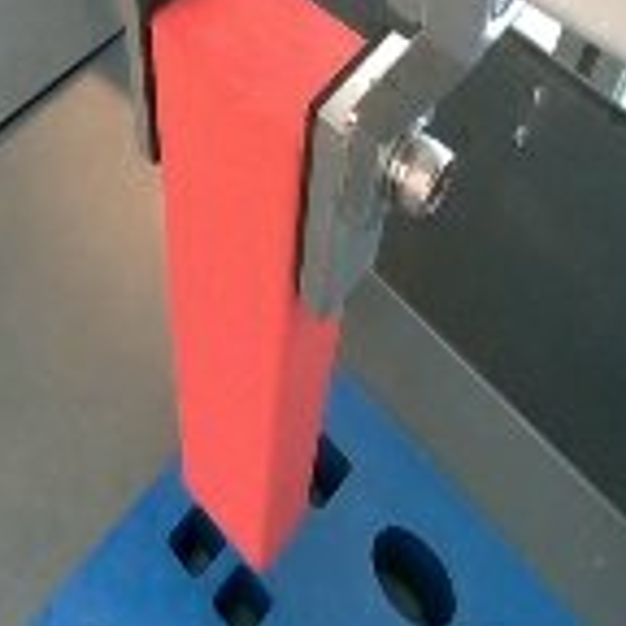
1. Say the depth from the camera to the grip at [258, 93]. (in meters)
Approximately 0.121 m.
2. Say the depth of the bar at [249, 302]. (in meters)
Approximately 0.152 m.
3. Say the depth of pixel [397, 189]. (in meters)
Approximately 0.116 m.
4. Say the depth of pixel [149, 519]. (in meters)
Approximately 0.338 m.
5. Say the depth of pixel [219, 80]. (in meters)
Approximately 0.123 m.
